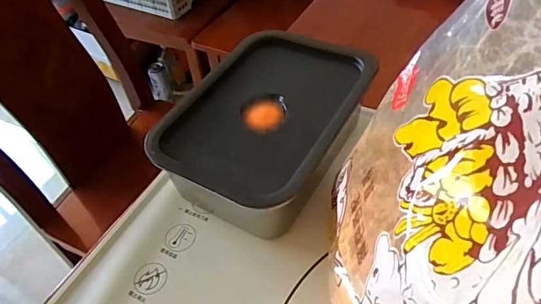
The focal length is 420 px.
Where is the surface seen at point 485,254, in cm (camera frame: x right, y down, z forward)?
(7.7, 3.7, 15.1)

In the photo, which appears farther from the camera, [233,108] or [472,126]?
[233,108]

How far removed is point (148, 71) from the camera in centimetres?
159.5

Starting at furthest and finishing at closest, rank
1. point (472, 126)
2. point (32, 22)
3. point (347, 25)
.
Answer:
1. point (32, 22)
2. point (347, 25)
3. point (472, 126)

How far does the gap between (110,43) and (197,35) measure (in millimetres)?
382

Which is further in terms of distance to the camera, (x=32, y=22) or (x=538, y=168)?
(x=32, y=22)

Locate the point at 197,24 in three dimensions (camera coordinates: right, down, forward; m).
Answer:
(-0.225, -0.391, 1.290)

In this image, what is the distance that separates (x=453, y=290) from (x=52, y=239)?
875 mm

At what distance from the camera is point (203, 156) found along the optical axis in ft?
1.24

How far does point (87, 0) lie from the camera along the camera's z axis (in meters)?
0.85

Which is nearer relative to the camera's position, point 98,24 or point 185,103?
point 185,103

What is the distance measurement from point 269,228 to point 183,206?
96 mm

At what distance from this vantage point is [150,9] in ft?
4.39

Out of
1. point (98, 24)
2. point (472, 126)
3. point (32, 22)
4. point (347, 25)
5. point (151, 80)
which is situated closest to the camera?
point (472, 126)

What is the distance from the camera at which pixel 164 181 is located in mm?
442

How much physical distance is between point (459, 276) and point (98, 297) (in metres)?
0.32

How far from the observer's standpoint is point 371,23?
632mm

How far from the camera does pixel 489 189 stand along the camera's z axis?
16.4cm

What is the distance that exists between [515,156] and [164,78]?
1.62 m

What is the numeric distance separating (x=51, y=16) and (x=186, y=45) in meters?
0.51

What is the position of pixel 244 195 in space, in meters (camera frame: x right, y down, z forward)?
(-0.021, 0.035, 0.339)

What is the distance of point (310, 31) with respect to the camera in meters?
0.59

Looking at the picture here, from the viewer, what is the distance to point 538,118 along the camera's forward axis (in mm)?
163
